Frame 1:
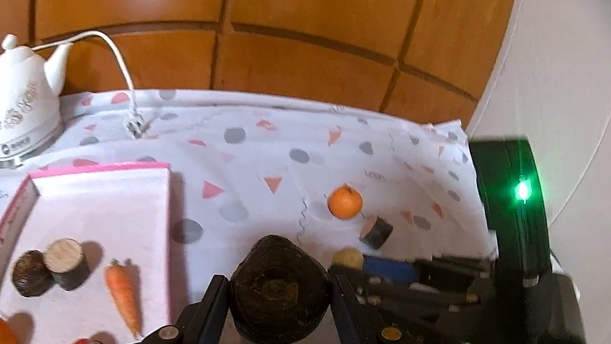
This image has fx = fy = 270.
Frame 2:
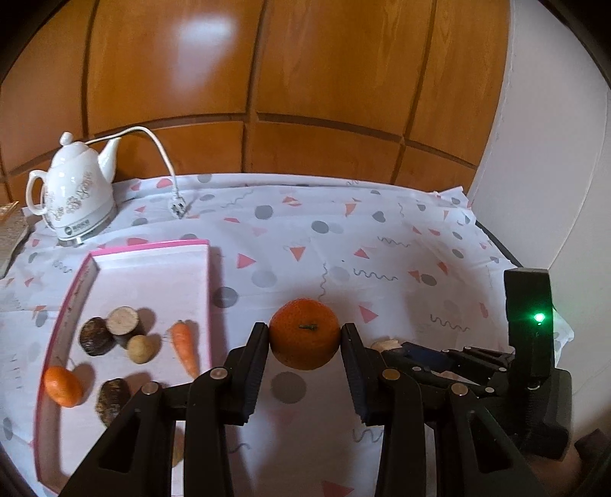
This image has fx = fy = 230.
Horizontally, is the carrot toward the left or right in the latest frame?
Left.

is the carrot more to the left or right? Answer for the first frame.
Left.

